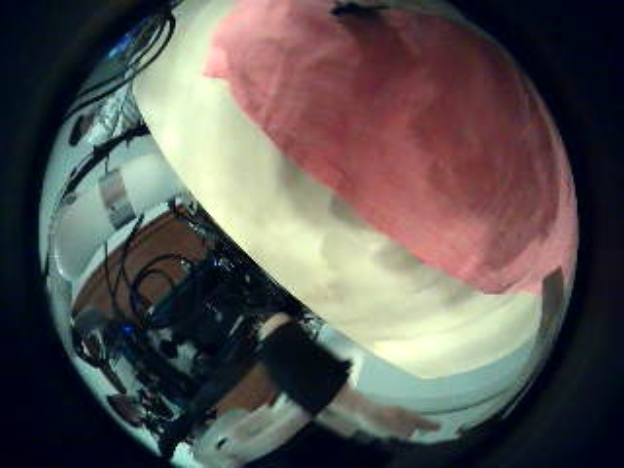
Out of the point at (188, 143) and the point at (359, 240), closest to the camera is the point at (359, 240).
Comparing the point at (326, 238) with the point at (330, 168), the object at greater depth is the point at (326, 238).
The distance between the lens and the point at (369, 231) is 81 mm.
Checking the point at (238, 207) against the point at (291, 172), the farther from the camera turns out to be the point at (238, 207).
